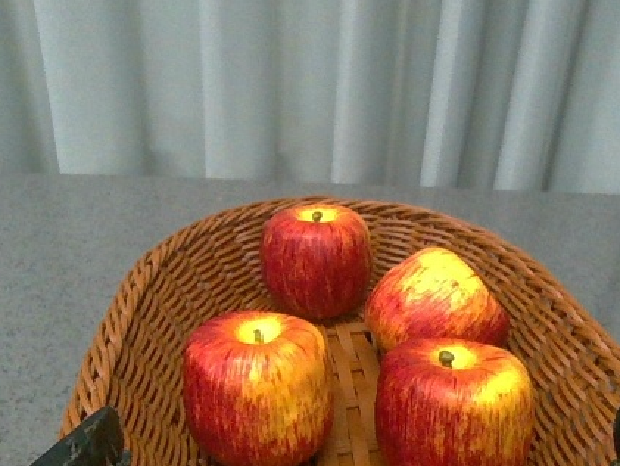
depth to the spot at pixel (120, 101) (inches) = 26
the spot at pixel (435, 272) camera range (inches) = 12
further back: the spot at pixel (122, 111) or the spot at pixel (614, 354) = spot at pixel (122, 111)
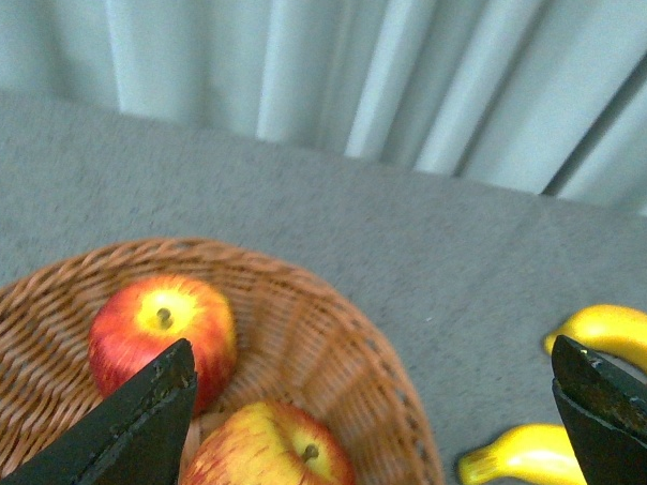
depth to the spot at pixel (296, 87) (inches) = 17
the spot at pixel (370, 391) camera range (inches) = 9
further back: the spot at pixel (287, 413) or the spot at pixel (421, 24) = spot at pixel (421, 24)
